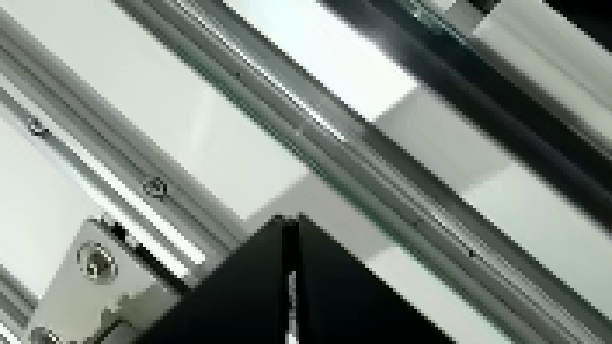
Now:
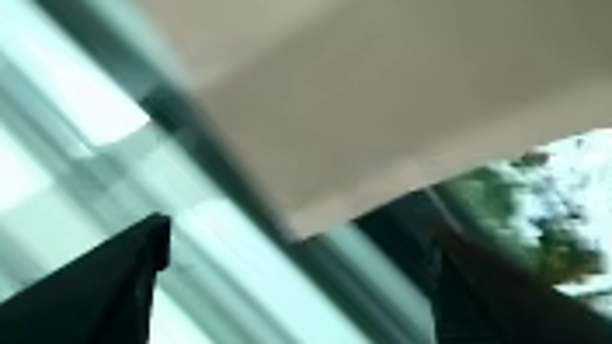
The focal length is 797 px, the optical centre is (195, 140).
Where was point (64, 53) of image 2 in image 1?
[320, 24]
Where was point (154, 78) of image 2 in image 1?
[427, 36]
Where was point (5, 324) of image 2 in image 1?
on the gripper
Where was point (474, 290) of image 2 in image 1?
on the gripper
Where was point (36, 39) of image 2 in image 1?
[287, 14]
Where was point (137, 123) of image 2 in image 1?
[406, 91]
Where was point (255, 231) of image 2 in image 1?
[558, 196]
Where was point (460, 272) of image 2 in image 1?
on the gripper
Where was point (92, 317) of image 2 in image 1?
on the gripper
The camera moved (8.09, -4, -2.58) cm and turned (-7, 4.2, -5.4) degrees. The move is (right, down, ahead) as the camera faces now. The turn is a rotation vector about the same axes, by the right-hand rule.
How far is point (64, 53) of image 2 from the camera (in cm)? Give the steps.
Same point in image 1: (320, 24)
Lens distortion: small
Corrected for the turn = (320, 24) rotated by (7, -4.2, 5.4) degrees = (278, -66)
Disparity in x = 278 − 64 = 214 px
Pixels from centre = 278 − 195 = 83 px
Depth = (focal length × move right − pixels from centre × move ahead) / disparity = (797 × 8.09 − 83 × (-2.58)) / 214 = (6447.73 − (-214.14)) / 214 = 6661.87 / 214 = 31.1 cm
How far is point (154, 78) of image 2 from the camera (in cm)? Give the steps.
Same point in image 1: (427, 36)
Lens distortion: small
Corrected for the turn = (427, 36) rotated by (7, -4.2, 5.4) degrees = (383, -42)
Disparity in x = 383 − 154 = 229 px
Pixels from centre = 383 − 195 = 188 px
Depth = (focal length × move right − pixels from centre × move ahead) / disparity = (797 × 8.09 − 188 × (-2.58)) / 229 = (6447.73 − (-485.04)) / 229 = 6932.77 / 229 = 30.3 cm
